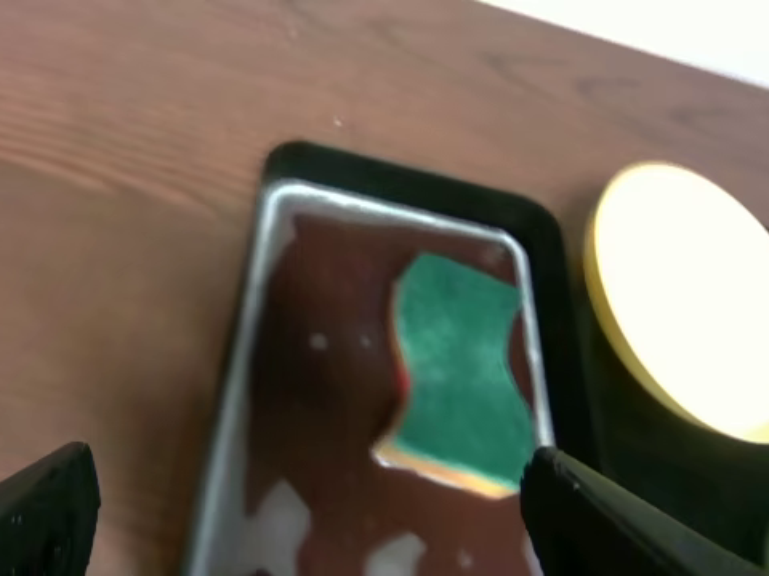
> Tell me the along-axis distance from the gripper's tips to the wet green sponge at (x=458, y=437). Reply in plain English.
Roughly 12.9 cm.
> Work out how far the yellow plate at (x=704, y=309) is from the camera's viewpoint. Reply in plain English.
Close to 34.5 cm.
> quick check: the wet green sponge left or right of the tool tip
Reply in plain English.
Right, as far as I can tell.
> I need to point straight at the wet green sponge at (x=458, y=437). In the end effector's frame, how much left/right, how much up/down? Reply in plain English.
The gripper should go 7.4 cm right and 10.8 cm down.
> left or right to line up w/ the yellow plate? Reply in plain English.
From what I can see, right.
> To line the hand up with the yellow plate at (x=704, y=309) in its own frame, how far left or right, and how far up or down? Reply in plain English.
To line the gripper up with the yellow plate at (x=704, y=309) in its own frame, it should move 26.3 cm right and 9.2 cm down.
